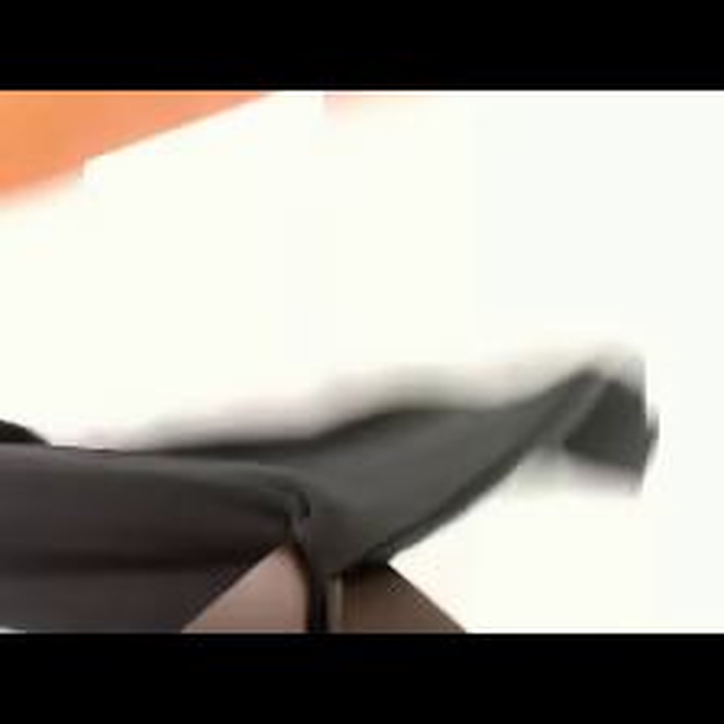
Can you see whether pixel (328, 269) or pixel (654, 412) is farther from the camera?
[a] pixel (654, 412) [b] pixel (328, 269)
[b] pixel (328, 269)
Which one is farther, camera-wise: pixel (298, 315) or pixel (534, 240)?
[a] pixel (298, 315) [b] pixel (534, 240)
[a] pixel (298, 315)
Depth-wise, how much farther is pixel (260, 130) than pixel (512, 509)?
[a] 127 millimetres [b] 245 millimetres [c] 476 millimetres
[a] 127 millimetres
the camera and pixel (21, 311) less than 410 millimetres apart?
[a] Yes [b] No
[b] No
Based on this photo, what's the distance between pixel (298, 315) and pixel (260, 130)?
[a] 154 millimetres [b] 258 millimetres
[a] 154 millimetres
